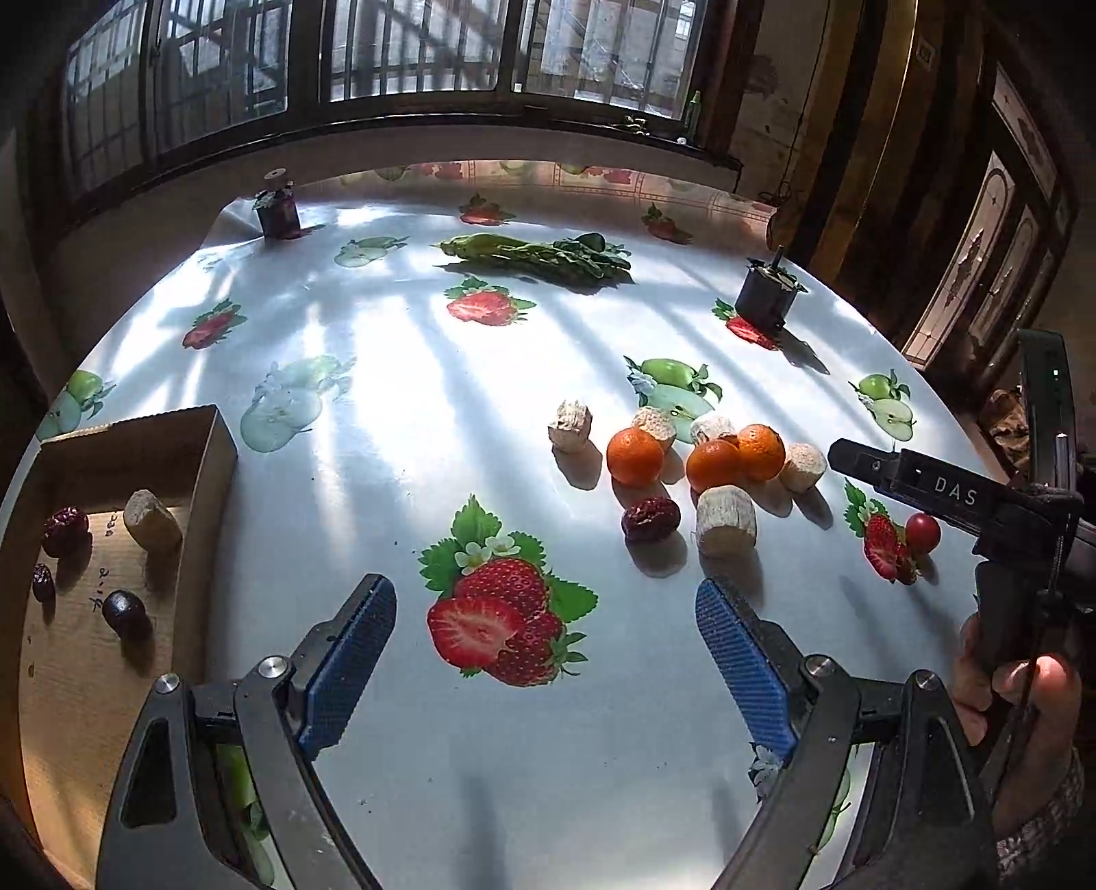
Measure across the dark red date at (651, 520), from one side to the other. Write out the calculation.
Physical size ≈ 2.2 cm
Edge pixels: (644, 499), (658, 542)
Size in pixels = √((658 − 644)² + (542 − 499)²) = 45 px
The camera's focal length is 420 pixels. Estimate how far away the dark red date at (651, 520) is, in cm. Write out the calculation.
Depth = focal length × physical size ÷ size in pixels = 420 × 2.2 ÷ 45 = 20.5 cm
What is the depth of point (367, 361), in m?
0.269
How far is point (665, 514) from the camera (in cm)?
19.7
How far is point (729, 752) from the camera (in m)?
0.138
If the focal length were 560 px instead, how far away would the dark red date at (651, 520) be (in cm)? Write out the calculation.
Depth = focal length × physical size ÷ size in pixels = 560 × 2.2 ÷ 45 = 27.4 cm
